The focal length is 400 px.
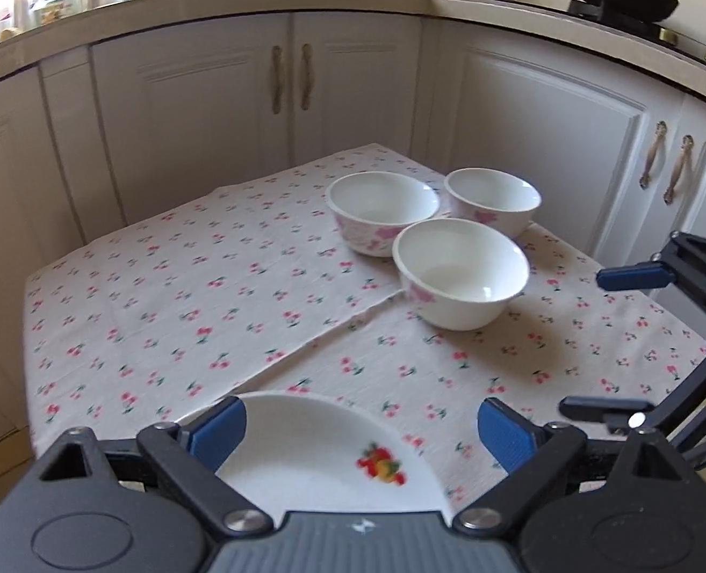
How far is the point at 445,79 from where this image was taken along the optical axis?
861 mm

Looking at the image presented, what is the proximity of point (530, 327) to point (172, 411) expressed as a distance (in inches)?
11.61

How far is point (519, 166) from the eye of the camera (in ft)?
2.67

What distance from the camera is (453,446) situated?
0.24 metres

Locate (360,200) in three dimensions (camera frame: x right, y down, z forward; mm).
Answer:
(7, -91, 417)

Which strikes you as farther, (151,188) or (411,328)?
(151,188)

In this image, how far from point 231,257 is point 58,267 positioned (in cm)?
22.1

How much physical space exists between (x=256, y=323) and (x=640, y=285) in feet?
0.95

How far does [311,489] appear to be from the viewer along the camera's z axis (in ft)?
0.70

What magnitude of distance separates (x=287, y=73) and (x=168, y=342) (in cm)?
60.7

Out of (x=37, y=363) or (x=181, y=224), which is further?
(x=181, y=224)

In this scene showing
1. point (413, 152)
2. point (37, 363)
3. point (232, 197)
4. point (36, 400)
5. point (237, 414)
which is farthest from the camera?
point (413, 152)

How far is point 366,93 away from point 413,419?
0.80 m

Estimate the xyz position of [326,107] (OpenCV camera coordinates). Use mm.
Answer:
(-58, -385, 801)

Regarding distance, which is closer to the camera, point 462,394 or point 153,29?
point 462,394

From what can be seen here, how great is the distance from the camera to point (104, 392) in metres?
0.26

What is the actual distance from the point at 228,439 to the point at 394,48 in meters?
0.93

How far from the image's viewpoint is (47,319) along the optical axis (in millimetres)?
312

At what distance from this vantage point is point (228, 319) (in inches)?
12.76

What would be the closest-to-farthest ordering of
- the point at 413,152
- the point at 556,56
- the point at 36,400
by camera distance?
1. the point at 36,400
2. the point at 556,56
3. the point at 413,152

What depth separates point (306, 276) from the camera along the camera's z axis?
14.49 inches

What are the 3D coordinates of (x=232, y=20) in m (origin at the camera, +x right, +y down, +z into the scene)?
(-0.212, -0.468, 0.567)

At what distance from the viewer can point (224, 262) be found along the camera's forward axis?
0.38m
